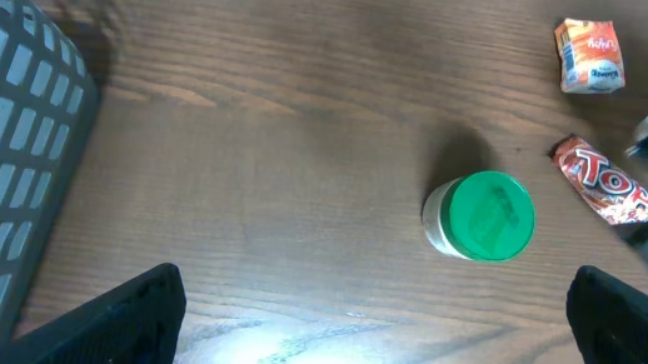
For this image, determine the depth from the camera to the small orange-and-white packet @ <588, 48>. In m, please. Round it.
Approx. 0.40 m.

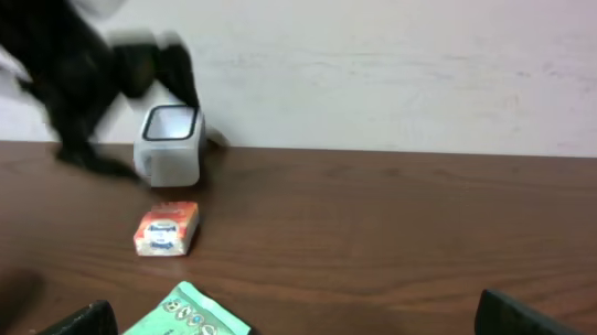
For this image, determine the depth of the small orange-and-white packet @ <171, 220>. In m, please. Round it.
Approx. 0.36 m.

